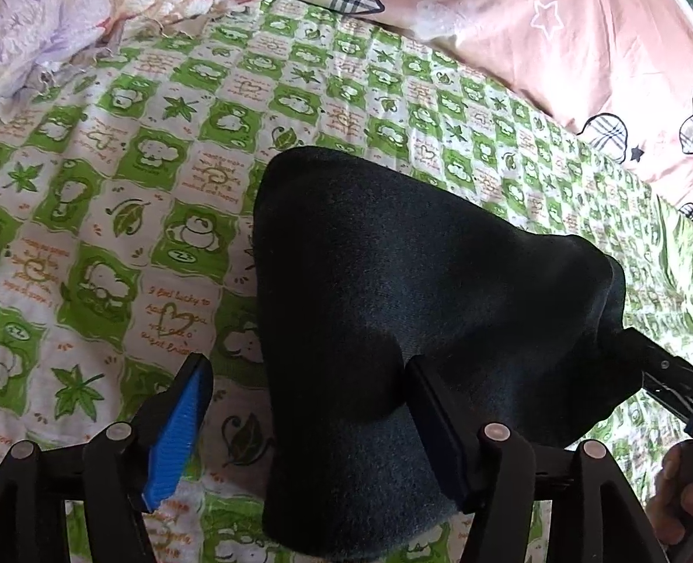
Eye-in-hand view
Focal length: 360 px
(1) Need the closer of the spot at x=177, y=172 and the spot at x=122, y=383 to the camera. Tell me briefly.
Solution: The spot at x=122, y=383 sits closer.
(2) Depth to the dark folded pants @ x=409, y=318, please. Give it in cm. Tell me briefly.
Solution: Somewhere near 13.1 cm.
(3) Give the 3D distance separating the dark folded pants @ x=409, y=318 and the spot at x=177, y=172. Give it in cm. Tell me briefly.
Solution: The distance is about 15.5 cm.
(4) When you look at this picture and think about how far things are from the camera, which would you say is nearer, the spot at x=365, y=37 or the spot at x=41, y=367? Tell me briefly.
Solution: the spot at x=41, y=367
